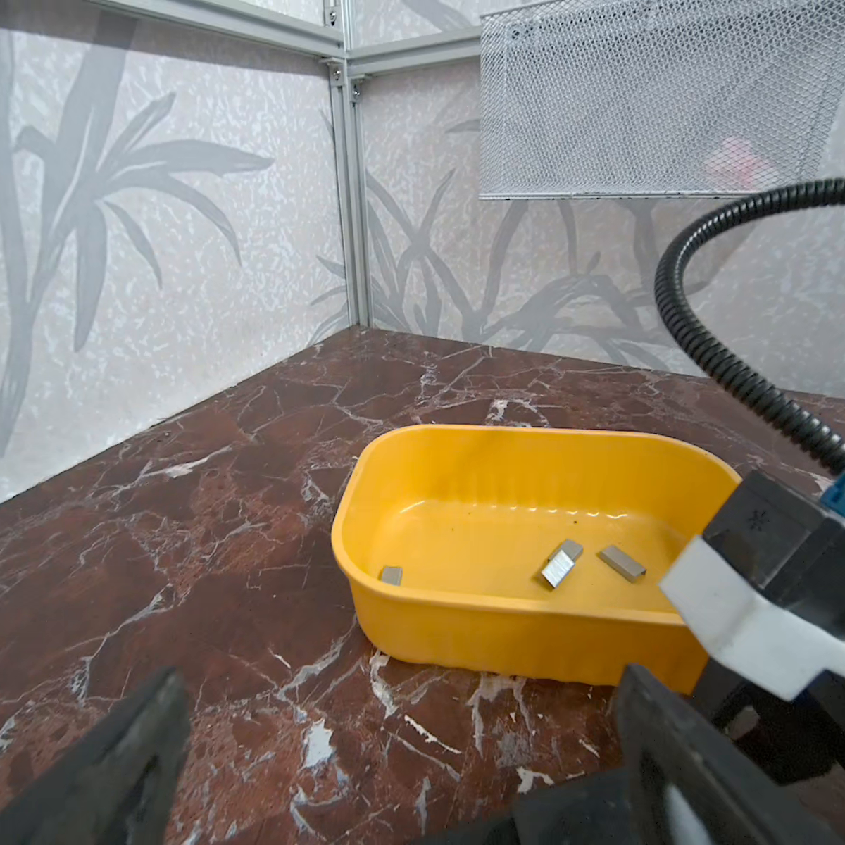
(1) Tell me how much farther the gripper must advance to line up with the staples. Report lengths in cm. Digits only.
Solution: 18.0
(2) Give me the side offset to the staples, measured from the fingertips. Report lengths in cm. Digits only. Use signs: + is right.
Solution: 10.9
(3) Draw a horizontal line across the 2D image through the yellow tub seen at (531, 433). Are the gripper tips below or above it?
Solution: below
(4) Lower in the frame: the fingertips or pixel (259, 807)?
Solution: pixel (259, 807)
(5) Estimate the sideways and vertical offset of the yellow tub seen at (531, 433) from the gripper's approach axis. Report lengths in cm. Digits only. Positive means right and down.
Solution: (10.0, 7.7)
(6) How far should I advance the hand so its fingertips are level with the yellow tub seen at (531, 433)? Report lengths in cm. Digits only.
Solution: 24.5
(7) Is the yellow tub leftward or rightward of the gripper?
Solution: right
